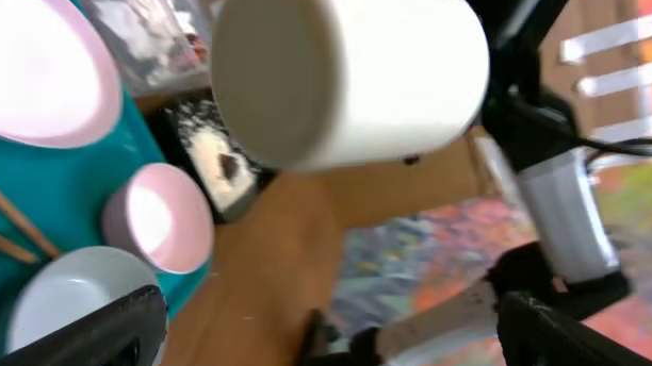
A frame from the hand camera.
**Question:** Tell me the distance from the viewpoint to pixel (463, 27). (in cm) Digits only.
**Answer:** 12.4

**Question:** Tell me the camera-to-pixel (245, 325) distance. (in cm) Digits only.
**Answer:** 50.2

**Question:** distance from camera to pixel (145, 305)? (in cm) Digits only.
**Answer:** 8.7

